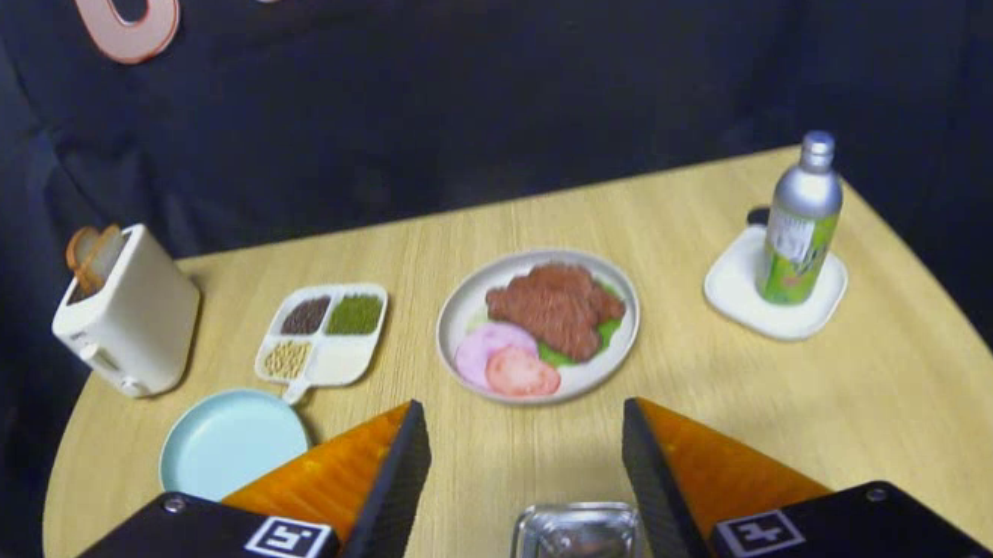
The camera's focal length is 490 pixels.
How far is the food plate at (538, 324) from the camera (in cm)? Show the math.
True span ≈ 20.5 cm
Edges: (436, 327), (637, 327)
Span in the image = 637 - 436 = 201 px
Distance from the camera = focal length × true span / span in the image = 490 × 20.5 / 201 = 50.0 cm
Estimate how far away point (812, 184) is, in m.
0.342
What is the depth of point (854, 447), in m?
0.297
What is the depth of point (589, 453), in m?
0.362
